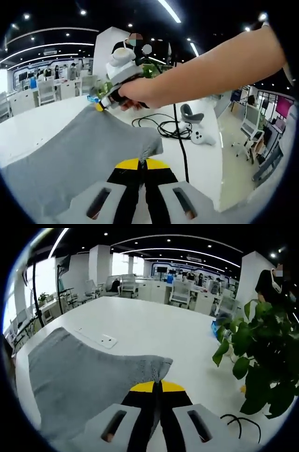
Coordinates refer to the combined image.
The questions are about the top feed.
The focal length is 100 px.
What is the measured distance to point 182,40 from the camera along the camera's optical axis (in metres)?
3.113

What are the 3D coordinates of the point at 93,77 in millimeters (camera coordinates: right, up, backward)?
(-1413, 957, -2289)

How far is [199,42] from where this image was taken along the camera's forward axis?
2.957 metres

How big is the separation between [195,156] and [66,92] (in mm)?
2702

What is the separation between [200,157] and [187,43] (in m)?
4.711

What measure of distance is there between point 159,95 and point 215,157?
36.8cm

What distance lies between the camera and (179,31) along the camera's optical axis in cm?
258.3

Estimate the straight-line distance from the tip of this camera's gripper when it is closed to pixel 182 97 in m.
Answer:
0.104

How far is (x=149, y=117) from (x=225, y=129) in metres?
2.999

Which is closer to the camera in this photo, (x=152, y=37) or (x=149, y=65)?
(x=149, y=65)

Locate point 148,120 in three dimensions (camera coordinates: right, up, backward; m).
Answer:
(0.012, -0.039, -0.547)

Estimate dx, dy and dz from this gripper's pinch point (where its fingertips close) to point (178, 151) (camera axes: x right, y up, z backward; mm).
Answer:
(124, -92, -217)

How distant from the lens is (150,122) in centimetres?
52.7

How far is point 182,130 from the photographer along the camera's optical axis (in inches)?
17.80

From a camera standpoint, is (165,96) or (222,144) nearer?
(165,96)

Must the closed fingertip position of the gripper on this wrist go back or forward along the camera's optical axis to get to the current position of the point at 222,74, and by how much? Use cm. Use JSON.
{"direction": "back", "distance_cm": 2.7}

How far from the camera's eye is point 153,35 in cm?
312.8

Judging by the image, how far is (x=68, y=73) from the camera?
7.389 feet

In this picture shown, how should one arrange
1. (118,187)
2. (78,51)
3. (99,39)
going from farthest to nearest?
1. (78,51)
2. (99,39)
3. (118,187)

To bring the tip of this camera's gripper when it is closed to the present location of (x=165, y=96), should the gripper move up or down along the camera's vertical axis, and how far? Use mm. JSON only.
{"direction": "up", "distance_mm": 79}

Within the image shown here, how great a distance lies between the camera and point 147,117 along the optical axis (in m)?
0.580

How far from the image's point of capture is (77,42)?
10.130 ft

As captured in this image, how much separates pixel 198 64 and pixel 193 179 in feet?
0.967

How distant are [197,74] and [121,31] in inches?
150.31

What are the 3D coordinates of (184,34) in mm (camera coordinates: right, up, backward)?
(1501, 3057, -2707)

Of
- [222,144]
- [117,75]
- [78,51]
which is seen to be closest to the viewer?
[117,75]
